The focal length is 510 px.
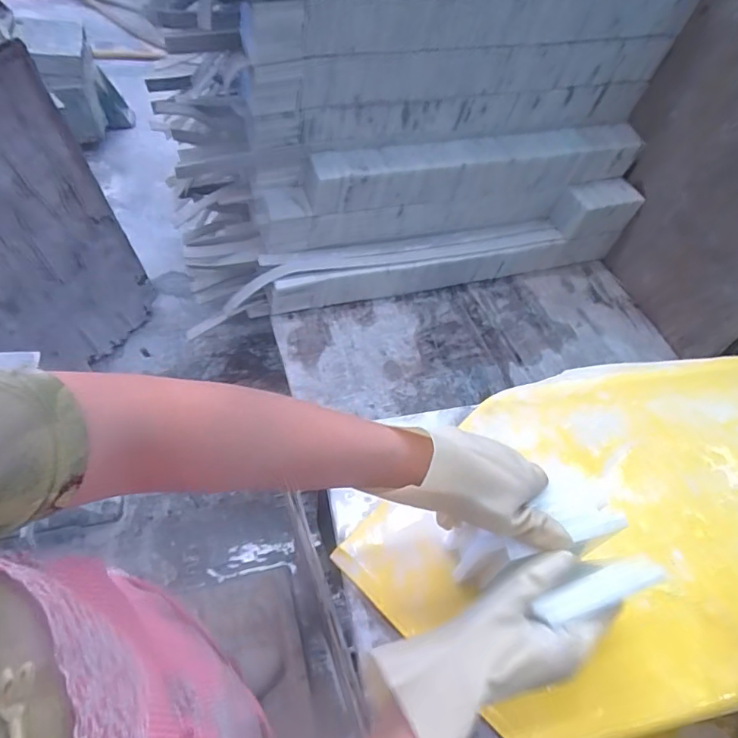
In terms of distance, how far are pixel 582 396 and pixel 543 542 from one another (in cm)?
25.6

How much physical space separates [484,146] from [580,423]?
1023mm

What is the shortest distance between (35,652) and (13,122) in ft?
4.179

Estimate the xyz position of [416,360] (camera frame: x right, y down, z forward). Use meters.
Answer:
(0.118, -0.022, 1.269)

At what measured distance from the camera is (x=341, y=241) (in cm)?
133.8

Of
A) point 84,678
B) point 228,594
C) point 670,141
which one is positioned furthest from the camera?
point 670,141

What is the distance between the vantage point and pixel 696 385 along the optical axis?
598 millimetres

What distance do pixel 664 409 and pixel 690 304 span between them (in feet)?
3.044

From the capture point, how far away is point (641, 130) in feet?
4.598

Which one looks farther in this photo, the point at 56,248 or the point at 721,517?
the point at 56,248

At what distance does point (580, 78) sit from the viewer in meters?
1.287

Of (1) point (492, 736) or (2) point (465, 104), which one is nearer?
(1) point (492, 736)

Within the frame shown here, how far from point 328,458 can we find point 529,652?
18.2 centimetres

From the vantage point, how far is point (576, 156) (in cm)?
136.3

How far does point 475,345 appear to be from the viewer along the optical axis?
1312 mm

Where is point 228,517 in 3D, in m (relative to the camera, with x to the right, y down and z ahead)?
(-0.352, 0.372, 1.277)

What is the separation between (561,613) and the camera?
0.352 meters

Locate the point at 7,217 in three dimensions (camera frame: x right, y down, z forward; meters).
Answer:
(-0.817, -0.342, 1.156)

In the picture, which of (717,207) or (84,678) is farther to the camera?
(717,207)

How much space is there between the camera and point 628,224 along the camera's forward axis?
1.456m

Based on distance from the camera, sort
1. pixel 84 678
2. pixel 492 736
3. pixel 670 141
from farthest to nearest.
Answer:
1. pixel 670 141
2. pixel 492 736
3. pixel 84 678

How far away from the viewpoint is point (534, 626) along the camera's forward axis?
345 millimetres

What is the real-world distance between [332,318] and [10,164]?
0.786 m
